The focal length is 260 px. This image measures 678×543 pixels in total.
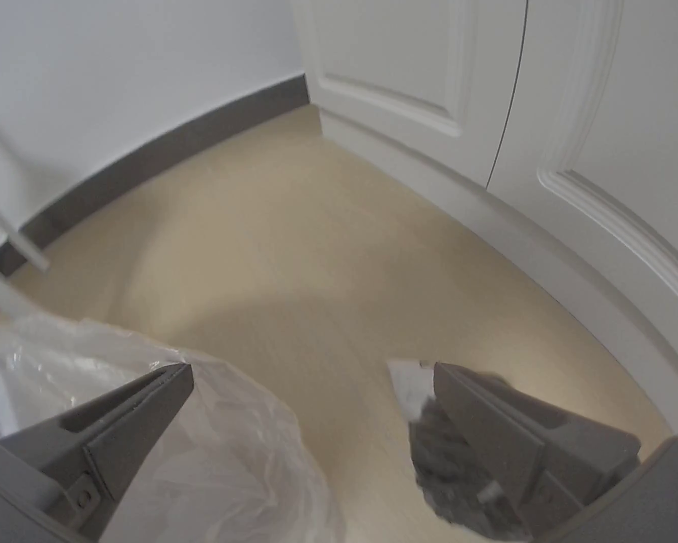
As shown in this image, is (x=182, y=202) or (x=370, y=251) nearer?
(x=370, y=251)

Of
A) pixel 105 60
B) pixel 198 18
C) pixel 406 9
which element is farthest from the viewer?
pixel 198 18

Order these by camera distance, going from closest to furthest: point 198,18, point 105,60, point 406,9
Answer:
point 406,9 → point 105,60 → point 198,18

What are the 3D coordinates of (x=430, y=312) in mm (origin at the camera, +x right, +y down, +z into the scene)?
(109, 49, 306)

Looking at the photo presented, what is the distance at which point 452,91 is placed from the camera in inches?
9.30

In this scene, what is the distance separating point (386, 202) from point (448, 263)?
143 mm

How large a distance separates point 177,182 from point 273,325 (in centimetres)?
45.5

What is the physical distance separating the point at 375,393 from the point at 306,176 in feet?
1.262

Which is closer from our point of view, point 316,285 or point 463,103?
point 463,103

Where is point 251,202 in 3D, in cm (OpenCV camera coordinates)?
(-15.8, -12.3, 44.7)

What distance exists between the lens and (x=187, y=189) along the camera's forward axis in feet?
1.628

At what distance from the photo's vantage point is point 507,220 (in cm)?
29.1

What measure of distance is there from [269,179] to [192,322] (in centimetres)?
30.6

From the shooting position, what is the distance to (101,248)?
1.378 ft

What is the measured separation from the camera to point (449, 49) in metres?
0.202

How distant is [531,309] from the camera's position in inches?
11.49

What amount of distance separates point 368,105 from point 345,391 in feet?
1.277

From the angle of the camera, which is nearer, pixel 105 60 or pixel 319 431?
pixel 319 431

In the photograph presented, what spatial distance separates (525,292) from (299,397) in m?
0.302

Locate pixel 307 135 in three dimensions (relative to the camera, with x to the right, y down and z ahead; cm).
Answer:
(-7.0, -32.1, 56.6)

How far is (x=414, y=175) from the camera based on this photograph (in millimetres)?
397

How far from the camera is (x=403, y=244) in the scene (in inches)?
14.33

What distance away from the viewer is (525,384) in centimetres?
24.7
